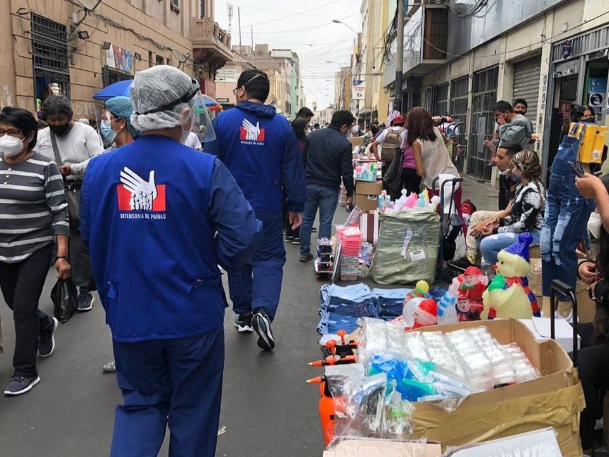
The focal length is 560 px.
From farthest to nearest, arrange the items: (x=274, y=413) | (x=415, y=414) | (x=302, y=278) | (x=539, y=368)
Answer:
(x=302, y=278) > (x=274, y=413) > (x=539, y=368) > (x=415, y=414)

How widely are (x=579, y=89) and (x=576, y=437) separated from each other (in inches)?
341

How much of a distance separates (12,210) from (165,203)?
1970 millimetres

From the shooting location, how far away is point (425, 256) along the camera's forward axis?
6192 mm

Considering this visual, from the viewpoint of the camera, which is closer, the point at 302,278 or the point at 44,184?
the point at 44,184

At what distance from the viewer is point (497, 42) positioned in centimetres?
1428

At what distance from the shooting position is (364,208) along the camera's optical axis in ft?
28.4

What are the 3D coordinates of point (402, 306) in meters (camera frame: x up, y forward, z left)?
(-0.75, 5.35, -0.94)

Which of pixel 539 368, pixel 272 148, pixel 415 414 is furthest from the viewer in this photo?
pixel 272 148

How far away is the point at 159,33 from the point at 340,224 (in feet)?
42.1

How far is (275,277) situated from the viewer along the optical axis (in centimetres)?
454

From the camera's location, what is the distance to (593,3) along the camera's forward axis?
9.02 m

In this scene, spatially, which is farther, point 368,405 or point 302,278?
point 302,278

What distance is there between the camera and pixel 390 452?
80.1 inches

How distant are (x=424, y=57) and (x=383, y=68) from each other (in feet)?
47.4

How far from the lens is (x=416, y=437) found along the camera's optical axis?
2140mm

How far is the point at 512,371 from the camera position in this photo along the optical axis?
2.50 meters

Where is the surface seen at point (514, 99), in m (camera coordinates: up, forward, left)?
(3.12, 13.56, -5.05)

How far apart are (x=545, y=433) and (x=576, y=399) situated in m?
0.24

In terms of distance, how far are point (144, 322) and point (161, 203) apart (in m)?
0.48

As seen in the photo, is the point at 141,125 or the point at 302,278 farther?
the point at 302,278

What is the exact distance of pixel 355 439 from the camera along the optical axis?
82.4 inches

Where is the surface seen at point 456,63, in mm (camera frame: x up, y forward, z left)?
(5578, 18996, -5143)
